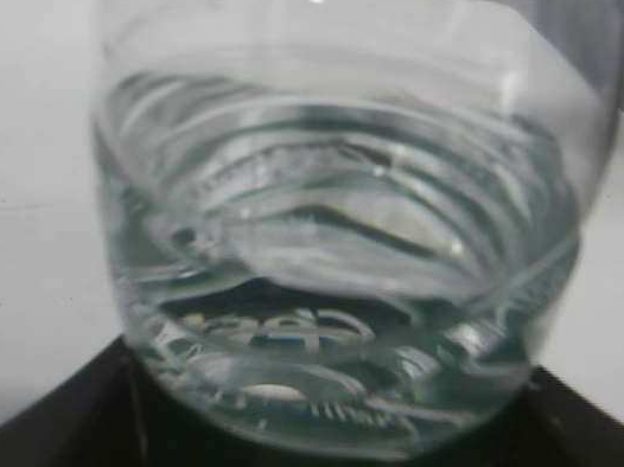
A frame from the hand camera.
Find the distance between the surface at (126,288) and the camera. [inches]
Roughly 6.7 in.
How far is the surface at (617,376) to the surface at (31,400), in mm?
Straight line: 153 mm.
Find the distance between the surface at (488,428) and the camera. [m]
Its depth is about 0.101 m.
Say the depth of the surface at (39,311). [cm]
Around 15.7 cm.
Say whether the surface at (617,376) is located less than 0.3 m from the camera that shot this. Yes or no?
yes
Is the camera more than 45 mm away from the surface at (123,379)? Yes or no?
yes
